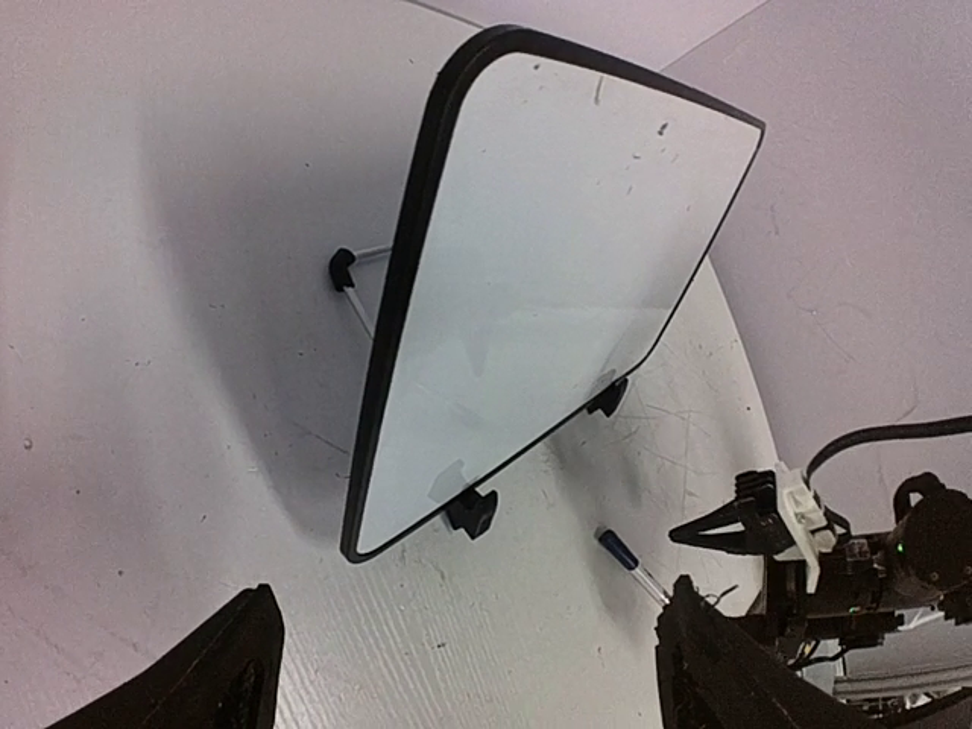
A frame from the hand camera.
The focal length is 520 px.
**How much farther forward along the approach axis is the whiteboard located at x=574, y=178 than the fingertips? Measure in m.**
0.088 m.

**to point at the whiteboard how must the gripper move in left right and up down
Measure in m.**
Right by 0.029 m; up by 0.072 m.

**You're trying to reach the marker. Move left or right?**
Right.

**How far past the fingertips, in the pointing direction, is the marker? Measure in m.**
0.195 m.

